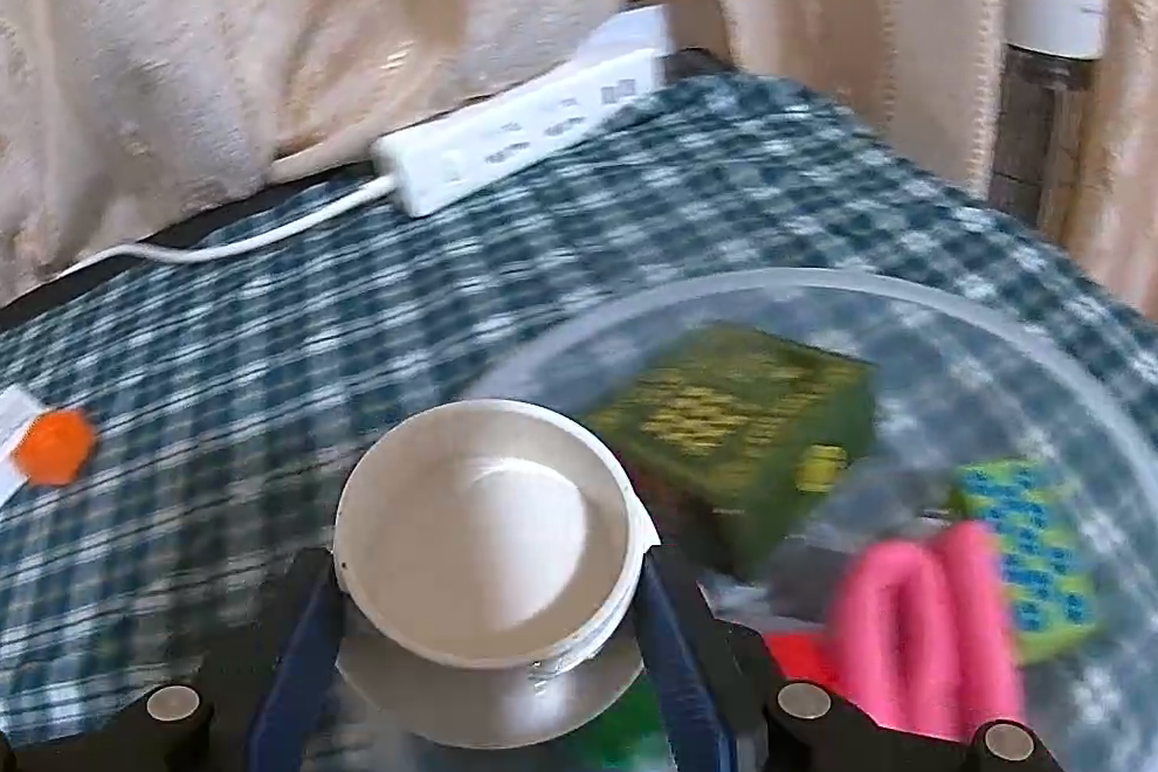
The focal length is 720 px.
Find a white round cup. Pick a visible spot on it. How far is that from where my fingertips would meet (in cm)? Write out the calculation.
Where the fingertips would meet: pixel (501, 573), depth ≈ 12.9 cm
White round cup: pixel (493, 536), depth ≈ 11.7 cm
Ahead = object depth − fingertip depth = 11.7 − 12.9 = -1.2 cm
Right of the fingertips ≈ -0.2 cm
Down from the fingertips ≈ -1.0 cm
Total distance = √(ahead² + right² + down²) = √((-1.2)² + (-0.2)² + (-1.0)²) = 1.6 cm
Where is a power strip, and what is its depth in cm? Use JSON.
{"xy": [447, 156], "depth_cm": 39.1}
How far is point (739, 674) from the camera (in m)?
0.084
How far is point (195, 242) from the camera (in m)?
0.460
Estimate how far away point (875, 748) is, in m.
0.067
